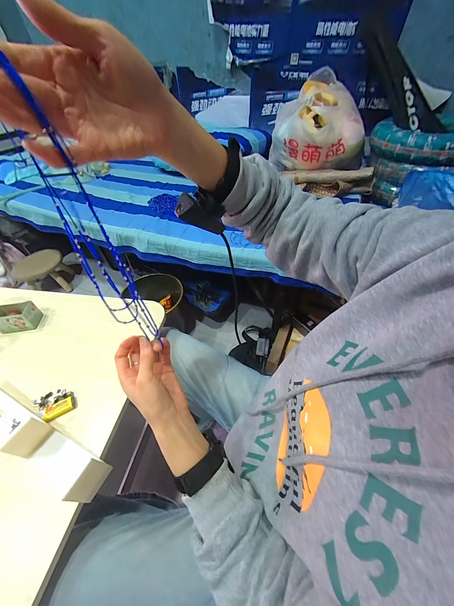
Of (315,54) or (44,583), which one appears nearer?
(44,583)

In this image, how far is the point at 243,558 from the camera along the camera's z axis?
0.805ft

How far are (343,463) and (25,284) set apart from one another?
1604 mm

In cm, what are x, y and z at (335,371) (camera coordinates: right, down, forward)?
(11.8, 7.4, 25.6)

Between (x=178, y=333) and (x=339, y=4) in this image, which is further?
(x=339, y=4)

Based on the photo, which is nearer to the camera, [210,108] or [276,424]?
[276,424]

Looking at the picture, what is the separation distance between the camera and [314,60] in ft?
3.41

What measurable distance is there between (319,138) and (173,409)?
1.02m

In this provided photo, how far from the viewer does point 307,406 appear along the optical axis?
0.28 metres

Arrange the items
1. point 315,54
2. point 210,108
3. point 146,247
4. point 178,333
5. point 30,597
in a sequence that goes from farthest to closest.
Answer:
point 210,108
point 315,54
point 146,247
point 178,333
point 30,597

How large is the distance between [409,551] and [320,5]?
1588 millimetres

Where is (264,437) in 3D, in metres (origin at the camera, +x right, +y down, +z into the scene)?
(0.061, 0.216, 0.382)

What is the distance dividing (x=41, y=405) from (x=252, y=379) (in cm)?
41.5

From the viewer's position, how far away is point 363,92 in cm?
102.2

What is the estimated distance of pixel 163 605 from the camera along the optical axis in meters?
0.33

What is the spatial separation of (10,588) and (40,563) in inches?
1.22

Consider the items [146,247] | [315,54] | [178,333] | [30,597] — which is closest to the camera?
[30,597]

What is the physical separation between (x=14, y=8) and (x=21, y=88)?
2.12 meters

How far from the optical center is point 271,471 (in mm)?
319

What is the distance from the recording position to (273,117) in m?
1.20

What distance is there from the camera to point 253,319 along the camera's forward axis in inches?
44.38

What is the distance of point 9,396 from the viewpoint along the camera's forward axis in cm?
40.7

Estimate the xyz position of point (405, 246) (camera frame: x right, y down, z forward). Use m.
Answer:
(0.187, -0.060, 0.248)
